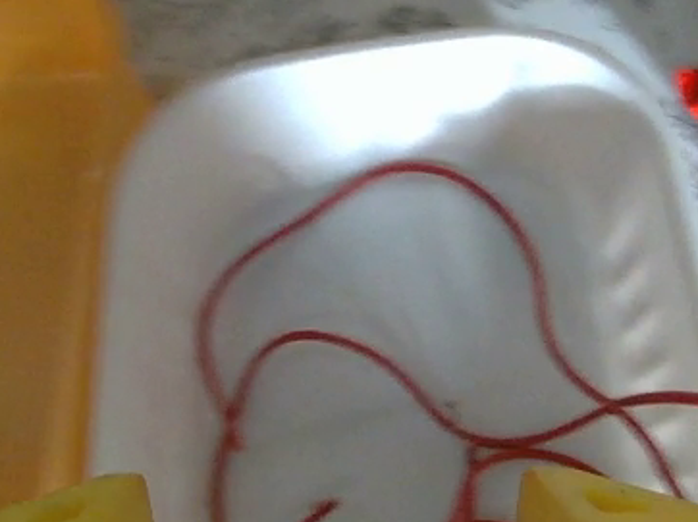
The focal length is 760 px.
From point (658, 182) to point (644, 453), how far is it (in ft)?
0.284

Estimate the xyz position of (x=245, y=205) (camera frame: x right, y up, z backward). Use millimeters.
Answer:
(-39, 21, -280)

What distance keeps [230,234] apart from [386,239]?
2.24 inches

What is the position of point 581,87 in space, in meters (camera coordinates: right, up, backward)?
(0.069, 0.052, -0.224)

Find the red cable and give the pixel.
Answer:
(475, 443)

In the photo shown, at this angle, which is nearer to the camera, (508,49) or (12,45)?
(508,49)

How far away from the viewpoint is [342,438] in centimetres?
25.2

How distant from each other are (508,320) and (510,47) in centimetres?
9.0

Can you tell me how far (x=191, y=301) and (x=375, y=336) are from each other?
63mm

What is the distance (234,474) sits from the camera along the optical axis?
0.834 ft

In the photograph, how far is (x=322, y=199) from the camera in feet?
0.917

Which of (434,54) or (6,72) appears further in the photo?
(6,72)

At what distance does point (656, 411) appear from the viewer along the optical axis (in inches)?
9.20

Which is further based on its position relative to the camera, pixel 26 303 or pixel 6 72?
pixel 6 72

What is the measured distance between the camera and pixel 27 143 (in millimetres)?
307

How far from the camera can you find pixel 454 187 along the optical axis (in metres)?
0.274

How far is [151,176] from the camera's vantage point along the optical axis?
0.229m

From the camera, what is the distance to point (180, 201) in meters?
0.246

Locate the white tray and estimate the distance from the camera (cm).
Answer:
(359, 79), 23.9 cm
